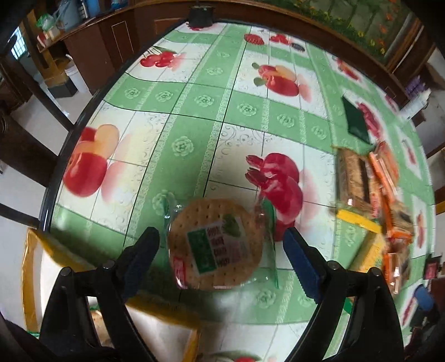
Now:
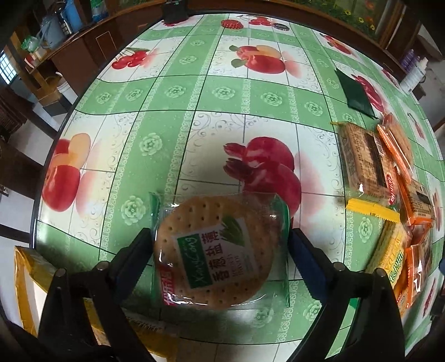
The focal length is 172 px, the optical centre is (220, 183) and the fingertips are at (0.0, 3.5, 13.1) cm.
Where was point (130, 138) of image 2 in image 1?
[162, 137]
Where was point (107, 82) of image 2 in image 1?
[135, 78]
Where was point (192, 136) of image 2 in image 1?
[220, 144]
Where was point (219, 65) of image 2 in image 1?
[243, 82]
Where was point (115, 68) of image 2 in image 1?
[143, 65]
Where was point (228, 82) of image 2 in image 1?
[251, 100]
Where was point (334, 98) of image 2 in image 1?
[337, 125]
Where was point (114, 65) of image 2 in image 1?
[142, 61]
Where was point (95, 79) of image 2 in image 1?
[124, 73]
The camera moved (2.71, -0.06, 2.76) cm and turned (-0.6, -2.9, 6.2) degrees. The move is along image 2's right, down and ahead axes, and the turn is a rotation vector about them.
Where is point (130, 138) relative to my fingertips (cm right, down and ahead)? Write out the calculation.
Match in image 1: (162, 137)
Lens distortion: too large to triangulate
Depth by eye ≈ 13.7 cm
Right of the camera ≈ -8.2 cm
Down from the camera ≈ -4.1 cm
From the fingertips = (right, down, depth) − fingertips = (-8.2, -4.1, 13.7) − (0.0, 3.5, 13.1) = (-8.2, -7.6, 0.6) cm
If I closed now, would that point be between the fingertips? no
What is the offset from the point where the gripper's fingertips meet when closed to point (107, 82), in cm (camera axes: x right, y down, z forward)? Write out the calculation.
Match in image 1: (135, 78)
Lens distortion: too large to triangulate
Depth by eye ≈ 16.3 cm
Right of the camera ≈ -15.3 cm
Down from the camera ≈ -13.7 cm
From the fingertips = (right, down, depth) − fingertips = (-15.3, -13.7, 16.3) − (0.0, 3.5, 13.1) = (-15.3, -17.2, 3.2) cm
If I closed now, would that point be between the fingertips? no
